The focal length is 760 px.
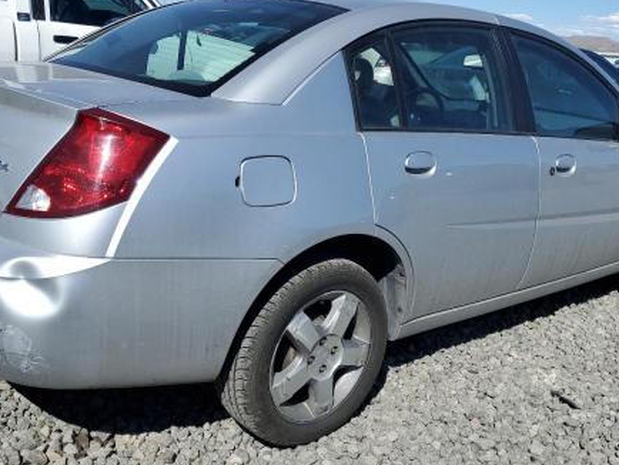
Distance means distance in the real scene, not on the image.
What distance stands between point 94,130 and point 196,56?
0.79 m

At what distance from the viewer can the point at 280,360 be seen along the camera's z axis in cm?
275

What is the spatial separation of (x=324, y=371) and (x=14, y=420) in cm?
115

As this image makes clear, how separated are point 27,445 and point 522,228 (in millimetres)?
2199

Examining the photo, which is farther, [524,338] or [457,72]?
[524,338]

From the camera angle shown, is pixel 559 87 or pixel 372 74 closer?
pixel 372 74

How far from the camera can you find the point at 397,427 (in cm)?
304

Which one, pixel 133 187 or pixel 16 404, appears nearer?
pixel 133 187

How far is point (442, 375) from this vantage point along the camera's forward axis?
349cm

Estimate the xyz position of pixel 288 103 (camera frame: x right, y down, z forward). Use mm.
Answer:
(-70, -434, 2549)

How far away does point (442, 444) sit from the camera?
297 cm

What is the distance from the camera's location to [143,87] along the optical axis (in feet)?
8.46

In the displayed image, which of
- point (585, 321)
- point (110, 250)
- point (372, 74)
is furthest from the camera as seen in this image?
point (585, 321)

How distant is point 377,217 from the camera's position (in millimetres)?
2722

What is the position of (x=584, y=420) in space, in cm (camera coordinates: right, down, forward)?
(117, 80, 325)

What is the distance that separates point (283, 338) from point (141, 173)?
0.85m

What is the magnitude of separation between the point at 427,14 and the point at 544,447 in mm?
1821

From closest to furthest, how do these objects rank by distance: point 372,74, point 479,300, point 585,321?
1. point 372,74
2. point 479,300
3. point 585,321

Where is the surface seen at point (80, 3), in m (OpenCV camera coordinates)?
(-1.85, -1.85, 6.10)

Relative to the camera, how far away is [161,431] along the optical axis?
9.37 ft

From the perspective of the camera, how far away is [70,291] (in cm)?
212

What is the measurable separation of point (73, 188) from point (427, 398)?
1.83m

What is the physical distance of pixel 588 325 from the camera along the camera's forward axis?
427cm
